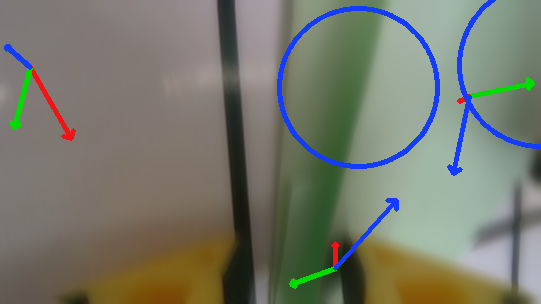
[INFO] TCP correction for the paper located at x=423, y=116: right 3.7 cm, up 1.9 cm
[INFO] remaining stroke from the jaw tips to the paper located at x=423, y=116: 3.3 cm
